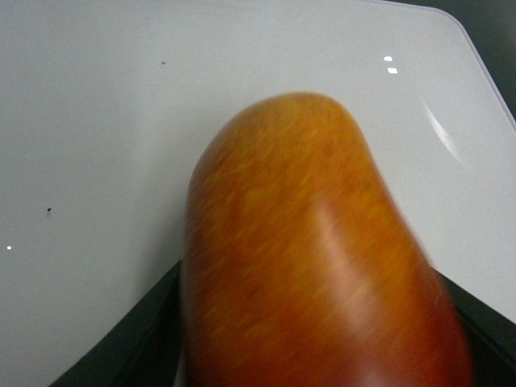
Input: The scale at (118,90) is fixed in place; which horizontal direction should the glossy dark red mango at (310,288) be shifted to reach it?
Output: left
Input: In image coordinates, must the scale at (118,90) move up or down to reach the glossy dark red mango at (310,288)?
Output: down
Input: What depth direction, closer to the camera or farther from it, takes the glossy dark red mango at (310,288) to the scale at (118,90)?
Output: farther
